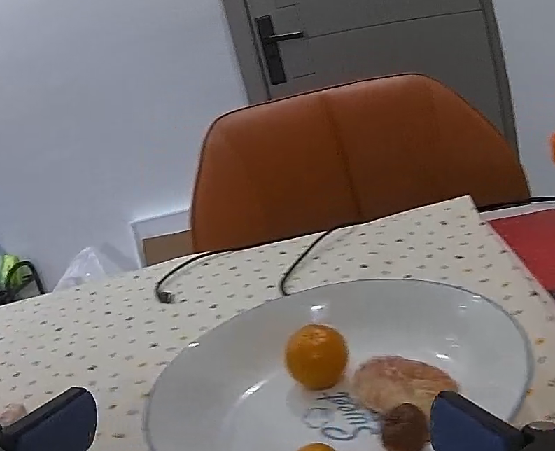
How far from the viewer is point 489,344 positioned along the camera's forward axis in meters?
0.270

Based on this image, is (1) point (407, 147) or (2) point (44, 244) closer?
(1) point (407, 147)

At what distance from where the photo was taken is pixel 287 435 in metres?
0.273

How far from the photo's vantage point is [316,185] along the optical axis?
0.739m

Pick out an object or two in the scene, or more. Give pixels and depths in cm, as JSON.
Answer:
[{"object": "brown fruit", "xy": [404, 428], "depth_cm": 22.8}]

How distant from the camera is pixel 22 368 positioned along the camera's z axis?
442 millimetres

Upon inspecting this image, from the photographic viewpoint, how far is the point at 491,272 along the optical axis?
40.7cm

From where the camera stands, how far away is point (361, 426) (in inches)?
10.46

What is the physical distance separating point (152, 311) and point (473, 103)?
1.509 meters

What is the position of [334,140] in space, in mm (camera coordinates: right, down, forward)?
(84, -125, 760)

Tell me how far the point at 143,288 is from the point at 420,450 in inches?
16.25

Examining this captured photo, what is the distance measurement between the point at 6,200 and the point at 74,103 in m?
0.499

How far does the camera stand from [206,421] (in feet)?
0.931

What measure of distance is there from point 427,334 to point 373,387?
0.060m

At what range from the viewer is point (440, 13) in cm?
160.3

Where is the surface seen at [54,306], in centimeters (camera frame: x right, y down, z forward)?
(-27.1, 9.5, 59.2)

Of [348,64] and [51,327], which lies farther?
[348,64]
